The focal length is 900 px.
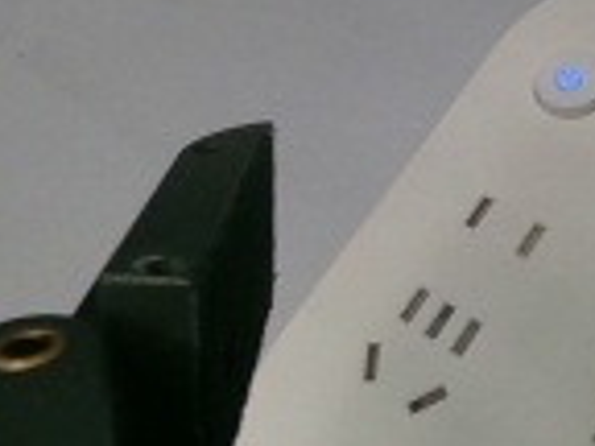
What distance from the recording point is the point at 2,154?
0.893 ft

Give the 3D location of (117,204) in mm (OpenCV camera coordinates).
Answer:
(-49, -6, 252)

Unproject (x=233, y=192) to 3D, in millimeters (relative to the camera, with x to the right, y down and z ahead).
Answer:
(-6, -3, 88)

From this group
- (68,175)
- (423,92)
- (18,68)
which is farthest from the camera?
(18,68)

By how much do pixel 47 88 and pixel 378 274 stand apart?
0.140 m

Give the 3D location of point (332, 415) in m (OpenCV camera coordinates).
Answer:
(0.007, 0.037, 0.178)

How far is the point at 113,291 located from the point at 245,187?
0.021 m

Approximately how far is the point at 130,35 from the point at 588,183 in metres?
0.156

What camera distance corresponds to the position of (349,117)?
240 millimetres

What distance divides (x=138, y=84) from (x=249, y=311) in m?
0.188

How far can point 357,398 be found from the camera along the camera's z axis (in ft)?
0.583

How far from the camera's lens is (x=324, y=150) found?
238 millimetres

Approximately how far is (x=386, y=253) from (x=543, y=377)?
41mm

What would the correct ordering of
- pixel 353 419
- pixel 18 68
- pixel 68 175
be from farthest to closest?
1. pixel 18 68
2. pixel 68 175
3. pixel 353 419

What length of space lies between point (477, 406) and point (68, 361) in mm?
114

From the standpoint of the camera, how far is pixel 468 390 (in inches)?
6.74

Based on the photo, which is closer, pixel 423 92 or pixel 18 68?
pixel 423 92

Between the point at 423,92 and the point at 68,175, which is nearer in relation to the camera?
the point at 423,92

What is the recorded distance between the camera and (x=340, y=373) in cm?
18.1

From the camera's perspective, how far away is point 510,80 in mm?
196

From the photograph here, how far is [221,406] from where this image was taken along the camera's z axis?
0.081 meters

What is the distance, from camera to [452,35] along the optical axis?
9.44 inches

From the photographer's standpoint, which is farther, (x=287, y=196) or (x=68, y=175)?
(x=68, y=175)
